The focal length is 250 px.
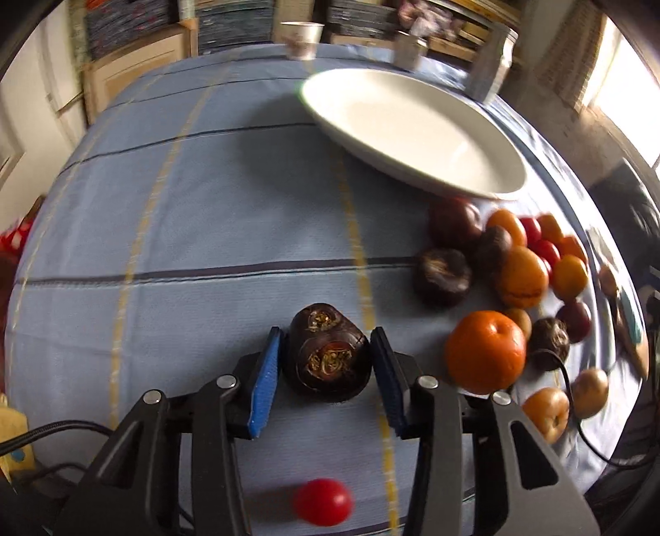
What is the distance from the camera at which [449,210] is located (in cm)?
14.7

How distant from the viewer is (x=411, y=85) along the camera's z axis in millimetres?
274

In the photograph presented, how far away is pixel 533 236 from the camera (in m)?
0.17

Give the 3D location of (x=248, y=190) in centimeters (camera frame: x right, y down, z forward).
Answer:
(-5.8, -6.2, 17.8)

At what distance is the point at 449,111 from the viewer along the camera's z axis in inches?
10.73

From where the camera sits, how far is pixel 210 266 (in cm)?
14.7

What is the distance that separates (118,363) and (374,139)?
27.0cm

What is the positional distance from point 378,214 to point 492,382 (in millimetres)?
136

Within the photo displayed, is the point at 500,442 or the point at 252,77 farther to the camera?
the point at 252,77

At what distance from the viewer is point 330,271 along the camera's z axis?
15.4 centimetres

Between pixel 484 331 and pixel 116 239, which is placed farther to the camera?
pixel 116 239

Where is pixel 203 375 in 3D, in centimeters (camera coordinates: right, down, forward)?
(-6.6, 5.5, 11.6)

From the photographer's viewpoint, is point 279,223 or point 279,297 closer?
point 279,297

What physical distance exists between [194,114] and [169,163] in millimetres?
100

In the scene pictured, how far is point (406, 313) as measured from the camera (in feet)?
0.48

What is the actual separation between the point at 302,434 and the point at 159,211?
0.598 feet

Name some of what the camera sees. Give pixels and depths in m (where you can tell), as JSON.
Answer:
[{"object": "white plate", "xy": [413, 173], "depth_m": 0.153}, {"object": "small red tomato", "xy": [324, 507]}, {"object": "dark brown fruit", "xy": [326, 355], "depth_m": 0.103}]

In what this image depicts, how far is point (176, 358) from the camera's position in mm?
118
